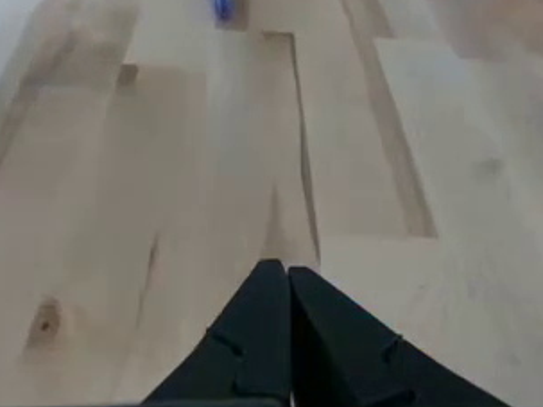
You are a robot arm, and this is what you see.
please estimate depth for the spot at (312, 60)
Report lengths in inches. That's 11.7 in.
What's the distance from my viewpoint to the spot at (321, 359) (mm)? It's 77 mm away.
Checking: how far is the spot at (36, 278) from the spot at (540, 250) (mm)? I'd say 167 mm.
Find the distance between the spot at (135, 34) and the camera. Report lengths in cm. It's about 30.3 cm away.
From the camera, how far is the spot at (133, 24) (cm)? It's roughly 31.2 cm from the lens.
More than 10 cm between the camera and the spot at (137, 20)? yes
